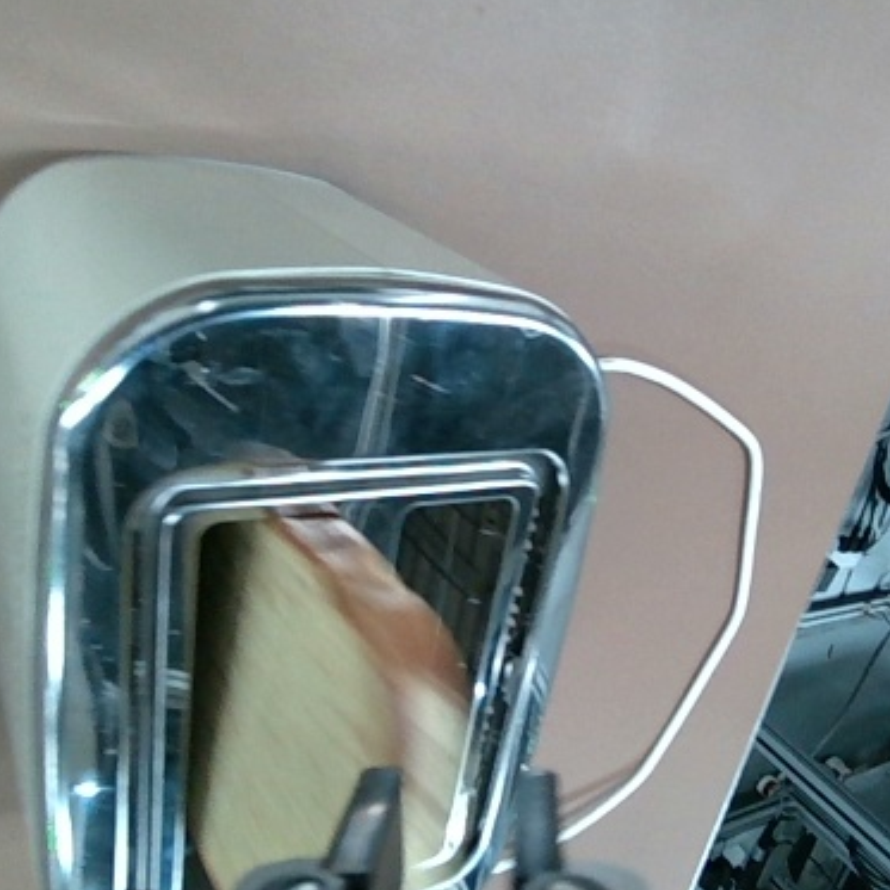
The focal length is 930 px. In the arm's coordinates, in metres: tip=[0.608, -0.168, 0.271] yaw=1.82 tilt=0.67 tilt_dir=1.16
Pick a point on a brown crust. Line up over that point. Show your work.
Brown crust: pixel (382, 592)
Spot straight below the gripper: (391, 725)
Offset right in the image ≈ 0.013 m
Offset up in the image ≈ 0.010 m
Image right, in the arm's axes = (cos(yaw), sin(yaw)) = (cos(1.82), sin(1.82)) = (-0.247, 0.969)
Image up, in the arm's axes = (-sin(yaw), cos(yaw)) = (-0.969, -0.247)
Move = offset right · image right + offset up · image up = 0.013 · (-0.247, 0.969) + 0.010 · (-0.969, -0.247) = (-0.013, 0.010) m
Goal = tip + move = (0.608, -0.168) + (-0.013, 0.010) = (0.595, -0.158) m
Distance to move = √((-0.013)² + 0.010²) = 0.016 m
Lined up before the move (within 0.02 m)? 0.016 < 0.02, so yes
